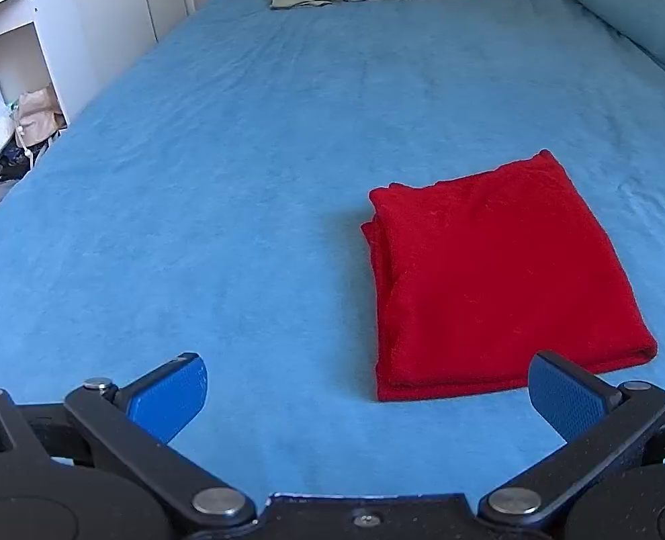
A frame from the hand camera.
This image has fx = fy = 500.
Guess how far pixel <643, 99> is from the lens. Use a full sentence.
The estimated depth of pixel <643, 99> from the camera is 64.2cm.
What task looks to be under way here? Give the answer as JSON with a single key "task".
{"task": "folding or handling a cloth"}
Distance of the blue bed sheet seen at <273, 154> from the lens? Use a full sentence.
The depth of the blue bed sheet seen at <273, 154> is 65.2cm.
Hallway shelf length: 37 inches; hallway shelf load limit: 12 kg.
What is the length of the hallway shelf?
37 inches
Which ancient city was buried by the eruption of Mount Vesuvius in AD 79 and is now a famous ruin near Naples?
Pompeii
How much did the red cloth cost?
The photo doesn't show what the red cloth cost, so I can't tell.
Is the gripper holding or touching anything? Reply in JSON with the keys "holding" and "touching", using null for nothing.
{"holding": null, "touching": null}
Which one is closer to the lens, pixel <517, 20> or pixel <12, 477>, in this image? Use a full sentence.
Comparing pixel <517, 20> and pixel <12, 477>, the smaller distance from the camera belongs to pixel <12, 477>.
